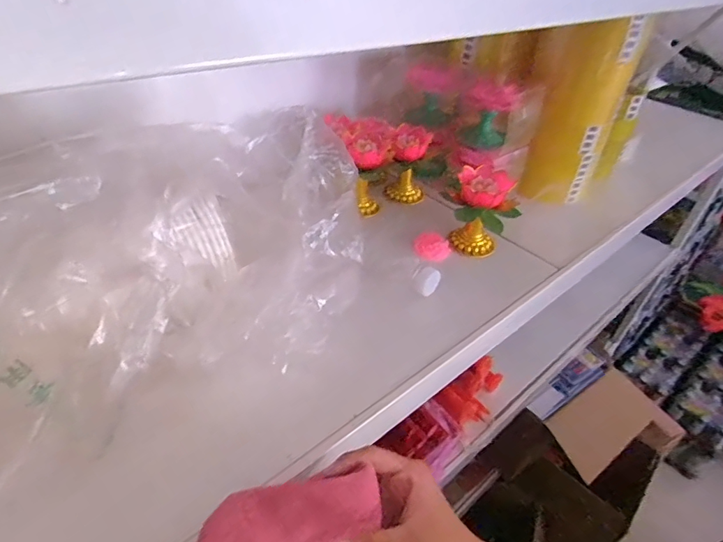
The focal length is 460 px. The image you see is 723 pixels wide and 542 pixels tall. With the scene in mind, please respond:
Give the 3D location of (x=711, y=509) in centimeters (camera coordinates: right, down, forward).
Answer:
(112.2, 76.4, 145.6)

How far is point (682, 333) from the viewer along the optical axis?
5.371 feet

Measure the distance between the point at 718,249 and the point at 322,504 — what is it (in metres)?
2.112

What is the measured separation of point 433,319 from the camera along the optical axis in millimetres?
531

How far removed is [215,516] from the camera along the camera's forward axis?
0.915 feet

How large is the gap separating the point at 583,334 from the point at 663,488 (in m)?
0.570

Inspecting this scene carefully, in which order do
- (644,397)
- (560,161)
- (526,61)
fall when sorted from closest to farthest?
(526,61) → (560,161) → (644,397)

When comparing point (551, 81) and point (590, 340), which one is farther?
point (590, 340)

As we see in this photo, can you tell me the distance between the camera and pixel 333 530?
29.1 centimetres

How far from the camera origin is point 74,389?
0.334m

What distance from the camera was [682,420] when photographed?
1460mm

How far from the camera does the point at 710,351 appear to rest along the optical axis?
5.223 feet

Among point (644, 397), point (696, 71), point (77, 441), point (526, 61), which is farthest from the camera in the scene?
point (644, 397)

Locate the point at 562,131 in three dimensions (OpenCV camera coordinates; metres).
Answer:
(0.347, -0.240, 0.776)

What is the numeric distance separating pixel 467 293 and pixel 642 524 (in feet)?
4.995

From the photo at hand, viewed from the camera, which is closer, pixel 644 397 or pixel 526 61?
pixel 526 61

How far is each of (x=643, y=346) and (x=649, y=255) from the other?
50.6cm

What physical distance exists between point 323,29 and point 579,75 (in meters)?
0.414

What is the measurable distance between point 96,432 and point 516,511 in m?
1.083

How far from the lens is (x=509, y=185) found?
1.895 ft

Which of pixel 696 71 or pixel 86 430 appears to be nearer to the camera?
pixel 86 430

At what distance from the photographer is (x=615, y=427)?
4.346 feet

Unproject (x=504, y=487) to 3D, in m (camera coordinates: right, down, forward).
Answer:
(0.352, 0.531, 1.133)
